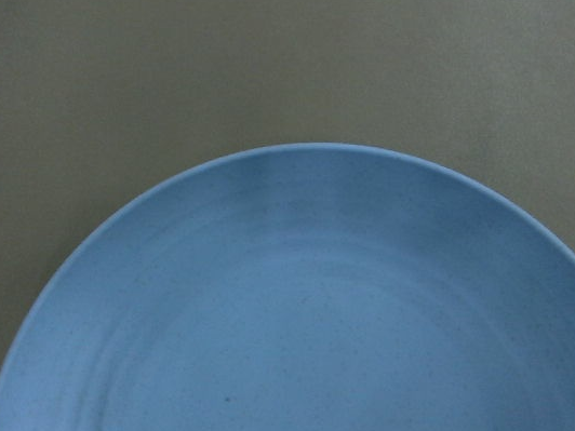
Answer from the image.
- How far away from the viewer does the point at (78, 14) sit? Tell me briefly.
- 23.8 cm from the camera.
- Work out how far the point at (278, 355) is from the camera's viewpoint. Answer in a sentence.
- Its depth is about 18.8 cm.
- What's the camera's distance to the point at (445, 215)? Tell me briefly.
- Looks like 18.1 cm.
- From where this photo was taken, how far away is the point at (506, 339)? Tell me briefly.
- About 17.8 cm.
